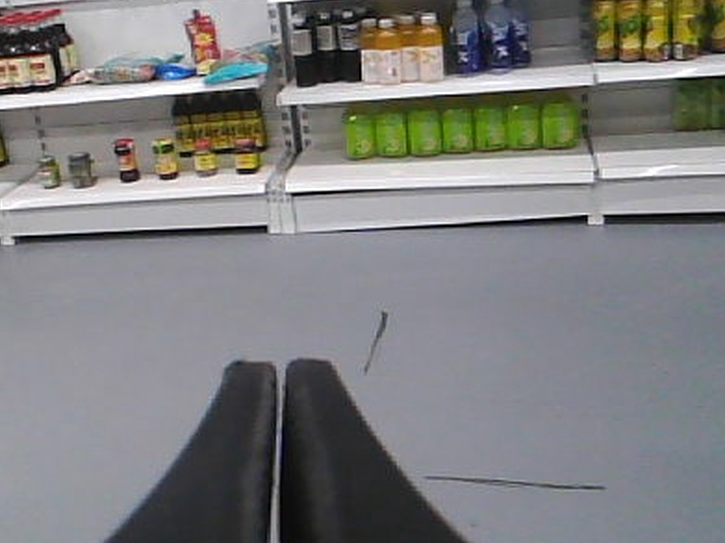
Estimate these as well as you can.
Q1. So how far away from us is the spot at [523, 10] in this picture?
A1. 269 cm

Q2. Which one is closer up, the spot at [245, 167] or the spot at [540, 345]?
A2. the spot at [540, 345]

Q3. How far does the spot at [540, 345] sit from the spot at [171, 101]?
A3. 157 cm

Q4. Work out which of the spot at [188, 99] and the spot at [555, 521] is closer to the camera.
A4. the spot at [555, 521]

